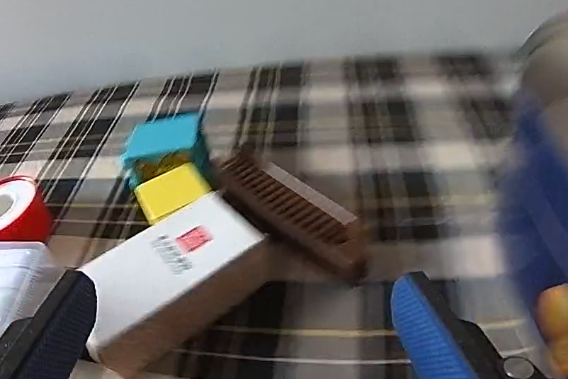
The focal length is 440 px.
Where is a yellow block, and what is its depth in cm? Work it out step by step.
Location: (172, 192)
Endpoints: (141, 208), (201, 175)
Span in the image = sqrt((201 - 141)^2 + (208 - 175)^2) = 68 px
True span: about 3.1 cm
Distance = focal length * true span / span in the image = 440 * 3.1 / 68 = 20.1 cm
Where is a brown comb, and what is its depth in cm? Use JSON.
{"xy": [292, 225], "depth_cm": 17.3}
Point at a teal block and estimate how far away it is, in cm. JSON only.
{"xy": [163, 140], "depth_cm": 21.6}
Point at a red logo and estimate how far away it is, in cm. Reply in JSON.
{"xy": [194, 240], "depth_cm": 16.2}
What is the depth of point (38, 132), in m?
0.329
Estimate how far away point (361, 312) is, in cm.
15.7
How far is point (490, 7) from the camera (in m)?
0.281
